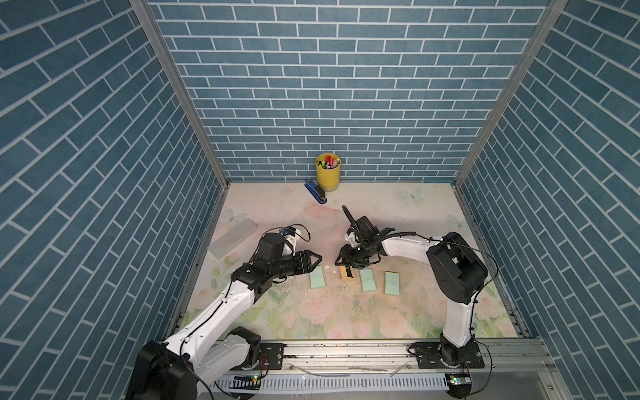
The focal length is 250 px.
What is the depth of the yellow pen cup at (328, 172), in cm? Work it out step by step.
Actual size ≈ 18.5 cm
Endpoints: (328, 152), (328, 192)
Apparent size = 192 − 152 = 40 px
Depth = focal length × actual size ÷ apparent size = 250 × 18.5 ÷ 40 = 115.6 cm
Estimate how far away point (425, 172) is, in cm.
124.1
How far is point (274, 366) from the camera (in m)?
0.733
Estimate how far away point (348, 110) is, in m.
0.977
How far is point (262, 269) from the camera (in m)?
0.632
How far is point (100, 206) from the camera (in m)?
0.594
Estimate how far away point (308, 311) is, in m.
0.847
